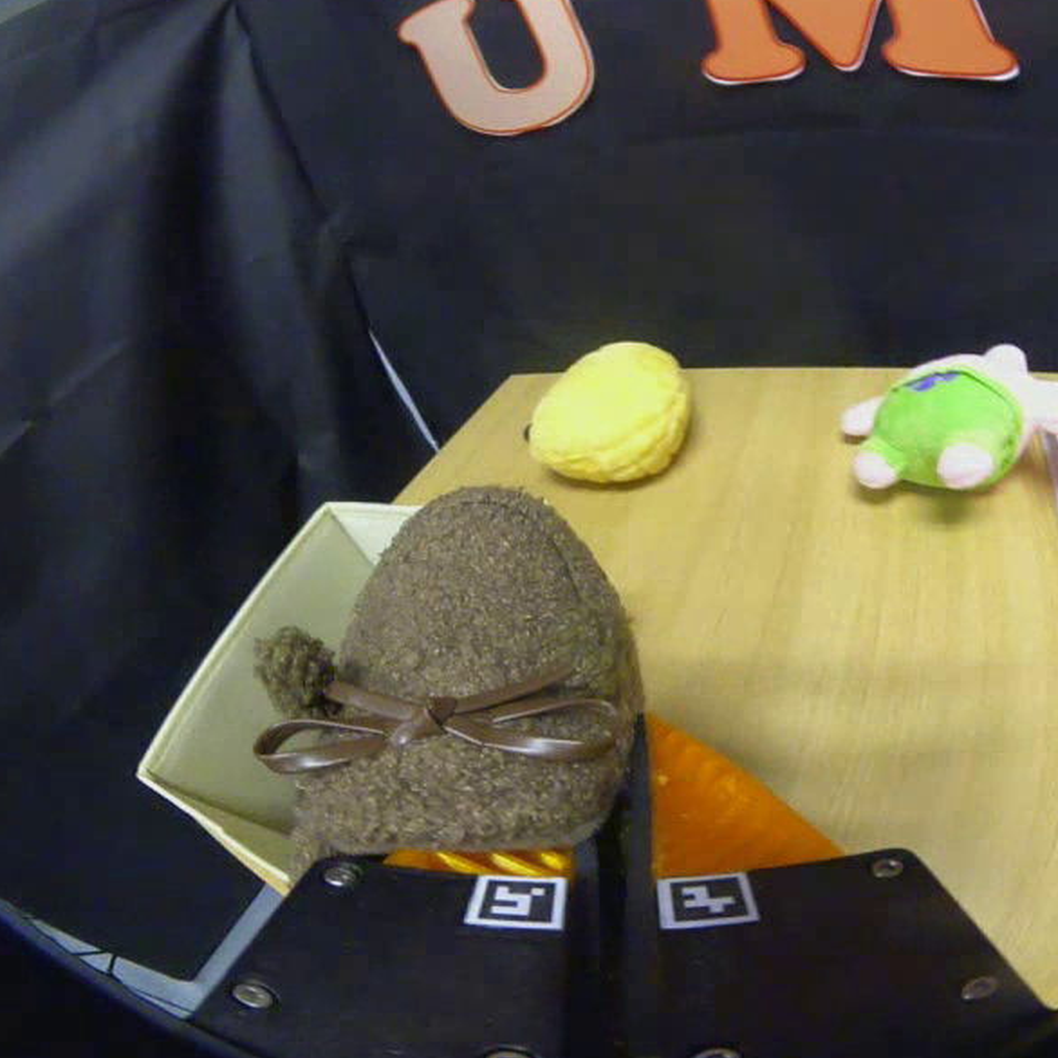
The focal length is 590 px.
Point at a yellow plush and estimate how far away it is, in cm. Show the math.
Location: (611, 414)
Endpoints: (533, 413), (690, 413)
Apparent size = 690 - 533 = 157 px
True size: about 15.2 cm
Depth = focal length * true size / apparent size = 590 * 15.2 / 157 = 57.1 cm
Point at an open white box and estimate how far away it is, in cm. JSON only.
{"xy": [237, 701], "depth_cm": 28.6}
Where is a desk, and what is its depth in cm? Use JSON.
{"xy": [979, 701], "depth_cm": 30.8}
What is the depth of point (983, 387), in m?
0.380
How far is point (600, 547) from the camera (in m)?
0.535
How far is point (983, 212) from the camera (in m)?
0.523
